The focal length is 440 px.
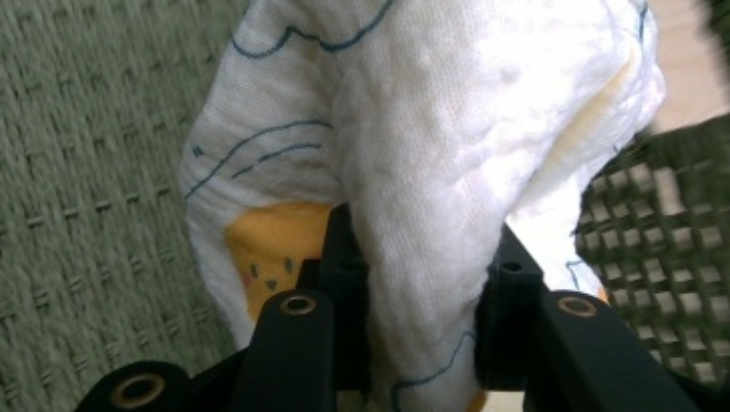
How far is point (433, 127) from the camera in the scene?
0.240 feet

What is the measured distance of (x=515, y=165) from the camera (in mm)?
78

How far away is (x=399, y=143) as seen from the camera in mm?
75

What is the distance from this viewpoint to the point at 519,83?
0.076 metres

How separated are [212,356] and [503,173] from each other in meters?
0.137

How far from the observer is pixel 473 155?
74mm

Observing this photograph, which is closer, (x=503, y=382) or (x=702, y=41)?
(x=503, y=382)

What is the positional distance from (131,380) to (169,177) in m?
0.124

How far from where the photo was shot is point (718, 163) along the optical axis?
5.65 inches

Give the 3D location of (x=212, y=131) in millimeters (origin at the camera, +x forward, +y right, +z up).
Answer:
(95, -33, 16)

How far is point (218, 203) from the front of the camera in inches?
4.10

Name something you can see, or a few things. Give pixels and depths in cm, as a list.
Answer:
- cloth (429, 159): 7.3 cm

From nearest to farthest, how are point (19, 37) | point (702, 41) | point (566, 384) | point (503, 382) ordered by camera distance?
1. point (566, 384)
2. point (503, 382)
3. point (19, 37)
4. point (702, 41)

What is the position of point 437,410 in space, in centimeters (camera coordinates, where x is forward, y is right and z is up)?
(8.0, 1.3, -3.8)

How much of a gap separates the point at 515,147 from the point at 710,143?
110 millimetres

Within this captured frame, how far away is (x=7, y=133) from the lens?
15.4 cm

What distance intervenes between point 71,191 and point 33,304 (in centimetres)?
4.0

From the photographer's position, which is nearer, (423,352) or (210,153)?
(423,352)
